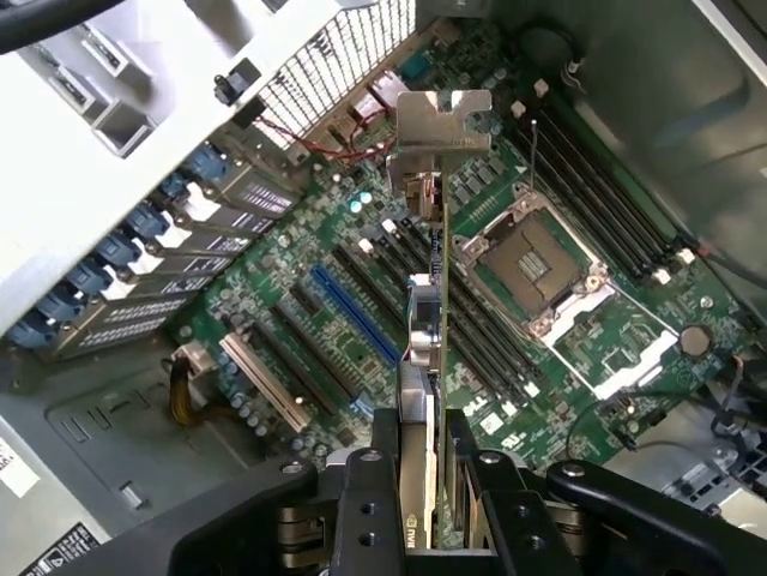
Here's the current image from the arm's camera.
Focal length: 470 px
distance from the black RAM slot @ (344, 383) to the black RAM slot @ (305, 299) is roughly 66 millimetres
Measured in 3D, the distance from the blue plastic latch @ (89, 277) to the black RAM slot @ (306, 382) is 159 millimetres.
